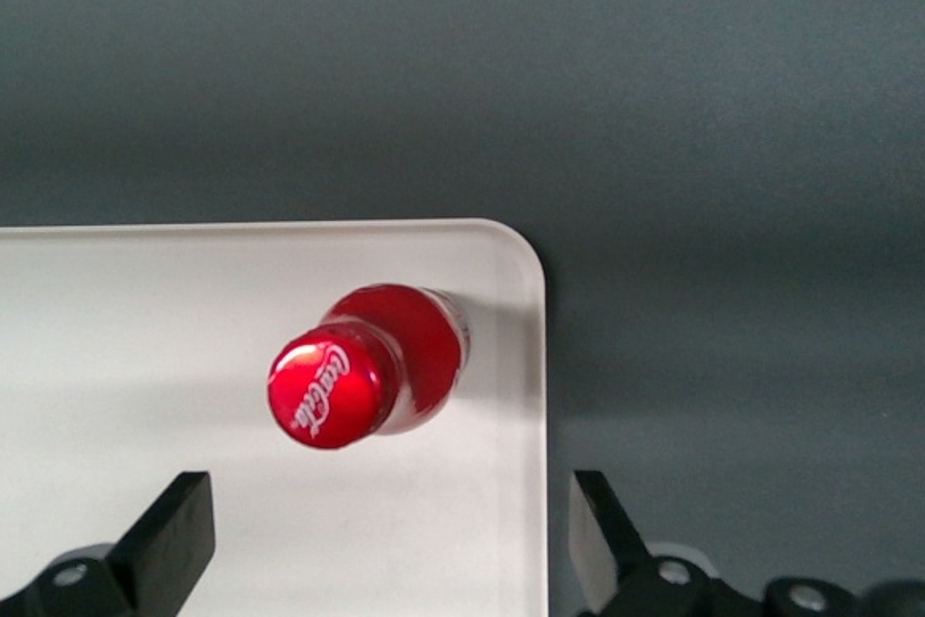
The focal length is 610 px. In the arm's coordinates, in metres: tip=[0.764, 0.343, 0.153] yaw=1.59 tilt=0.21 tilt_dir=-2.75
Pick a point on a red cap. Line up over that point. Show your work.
Red cap: pixel (332, 382)
Going straight down, the gripper lands at: (433, 397)
Offset right in the picture ≈ -0.014 m
Offset up in the picture ≈ 0.025 m
Picture right, in the arm's axes = (cos(yaw), sin(yaw)) = (cos(1.59), sin(1.59)) = (-0.019, 1.000)
Picture up, in the arm's axes = (-sin(yaw), cos(yaw)) = (-1.000, -0.019)
Move = offset right × picture right + offset up × picture up = -0.014 × (-0.019, 1.000) + 0.025 × (-1.000, -0.019) = (-0.025, -0.014) m
New position = tip + move = (0.764, 0.343) + (-0.025, -0.014) = (0.739, 0.329) m
Length of the move = √((-0.025)² + (-0.014)²) = 0.029 m
Lined up before the move (within 0.02 m)? 0.029 ≥ 0.02, so no
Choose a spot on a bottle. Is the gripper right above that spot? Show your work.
Bottle: pixel (379, 366)
Going straight down, the gripper lands at: (433, 397)
Offset right in the picture ≈ -0.001 m
Offset up in the picture ≈ 0.029 m
Picture right, in the arm's axes = (cos(yaw), sin(yaw)) = (cos(1.59), sin(1.59)) = (-0.019, 1.000)
Picture up, in the arm's axes = (-sin(yaw), cos(yaw)) = (-1.000, -0.019)
Move = offset right × picture right + offset up × picture up = -0.001 × (-0.019, 1.000) + 0.029 × (-1.000, -0.019) = (-0.029, -0.002) m
New position = tip + move = (0.764, 0.343) + (-0.029, -0.002) = (0.735, 0.341) m
Length of the move = √((-0.029)² + (-0.002)²) = 0.029 m
Lined up (within 0.02 m)? 0.029 ≥ 0.02, so no
